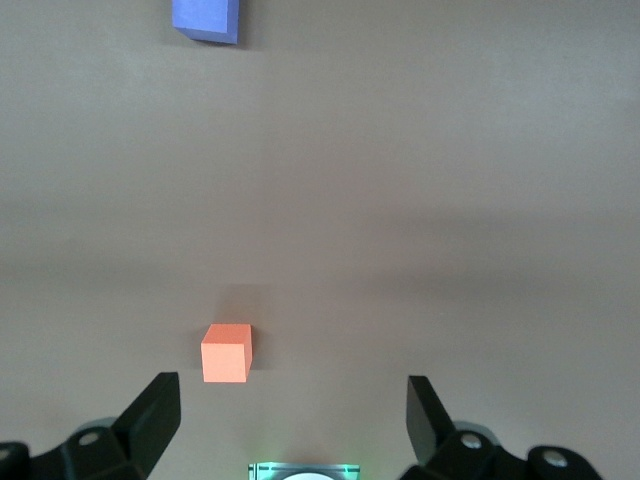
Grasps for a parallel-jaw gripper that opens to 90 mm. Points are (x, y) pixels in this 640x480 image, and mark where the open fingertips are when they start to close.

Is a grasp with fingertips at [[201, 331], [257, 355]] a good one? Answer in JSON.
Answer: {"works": true}

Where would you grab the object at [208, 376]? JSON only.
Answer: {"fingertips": [[199, 355], [258, 352]]}

